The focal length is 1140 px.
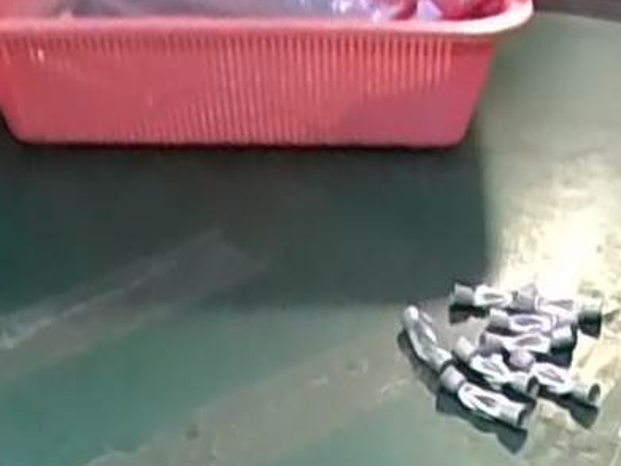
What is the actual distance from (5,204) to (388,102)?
0.192 metres

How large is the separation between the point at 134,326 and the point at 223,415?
0.071 meters

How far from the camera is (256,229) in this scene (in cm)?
52.9

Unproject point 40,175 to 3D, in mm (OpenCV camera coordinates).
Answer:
(-137, -29, 582)

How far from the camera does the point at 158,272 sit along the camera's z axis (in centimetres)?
50.1

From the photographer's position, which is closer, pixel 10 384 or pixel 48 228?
pixel 10 384

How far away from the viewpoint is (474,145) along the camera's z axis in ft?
1.942

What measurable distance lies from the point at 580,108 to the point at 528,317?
23.1cm

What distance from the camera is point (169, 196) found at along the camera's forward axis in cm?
55.6

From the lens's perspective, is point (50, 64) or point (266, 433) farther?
point (50, 64)

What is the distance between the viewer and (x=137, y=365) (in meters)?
0.449

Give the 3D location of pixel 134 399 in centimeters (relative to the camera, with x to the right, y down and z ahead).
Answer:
(-6.7, 6.4, 43.4)

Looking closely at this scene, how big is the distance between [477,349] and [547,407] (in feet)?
0.127

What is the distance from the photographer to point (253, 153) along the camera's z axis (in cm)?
59.2

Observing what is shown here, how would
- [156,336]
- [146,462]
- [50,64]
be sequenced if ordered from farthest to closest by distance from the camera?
[50,64] → [156,336] → [146,462]

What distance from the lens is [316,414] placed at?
0.419 m

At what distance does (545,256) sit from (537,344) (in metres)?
0.064

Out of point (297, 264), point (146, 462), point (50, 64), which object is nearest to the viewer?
point (146, 462)

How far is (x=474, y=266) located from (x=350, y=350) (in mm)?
86

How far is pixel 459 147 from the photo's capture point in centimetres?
58.7

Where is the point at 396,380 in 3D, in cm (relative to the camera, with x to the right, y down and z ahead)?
(3.3, 5.7, 43.6)

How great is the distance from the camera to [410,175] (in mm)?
574

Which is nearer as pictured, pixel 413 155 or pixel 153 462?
pixel 153 462
